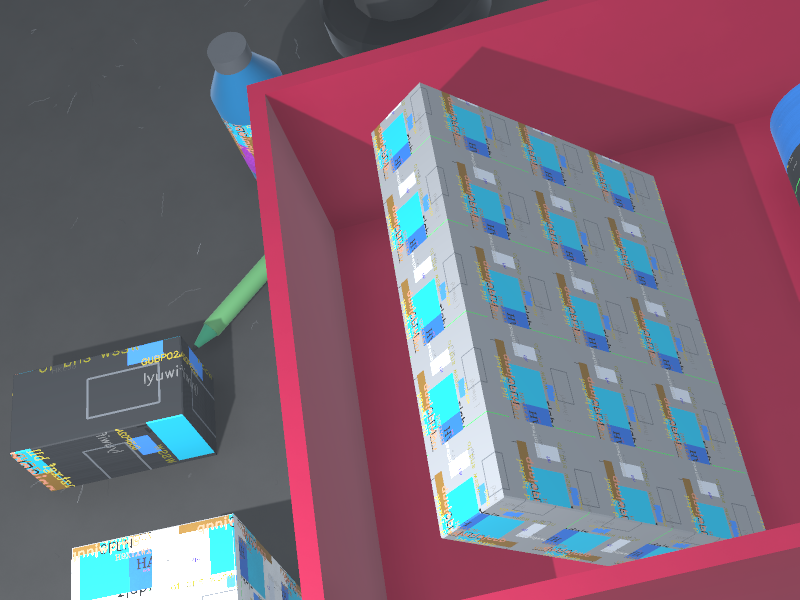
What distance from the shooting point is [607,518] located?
72.8 cm

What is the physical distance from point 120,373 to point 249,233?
178mm

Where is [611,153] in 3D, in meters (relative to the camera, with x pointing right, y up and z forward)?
(0.159, 0.110, 1.013)

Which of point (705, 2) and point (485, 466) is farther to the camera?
point (705, 2)

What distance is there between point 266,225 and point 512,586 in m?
0.279

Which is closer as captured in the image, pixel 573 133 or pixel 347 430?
pixel 347 430

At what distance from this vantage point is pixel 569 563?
2.827ft

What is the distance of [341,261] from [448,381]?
0.984 feet

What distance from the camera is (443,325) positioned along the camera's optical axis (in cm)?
76.1

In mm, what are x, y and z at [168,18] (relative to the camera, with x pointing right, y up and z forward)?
(-209, 254, 1216)

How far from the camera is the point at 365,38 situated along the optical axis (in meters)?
1.097

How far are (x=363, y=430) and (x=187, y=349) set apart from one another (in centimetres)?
13.8

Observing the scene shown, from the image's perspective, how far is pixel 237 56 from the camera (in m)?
0.974

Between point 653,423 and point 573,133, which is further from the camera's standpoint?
point 573,133

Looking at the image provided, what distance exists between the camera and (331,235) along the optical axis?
1028 millimetres

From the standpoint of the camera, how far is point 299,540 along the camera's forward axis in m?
0.730

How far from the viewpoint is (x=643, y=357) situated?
32.58 inches
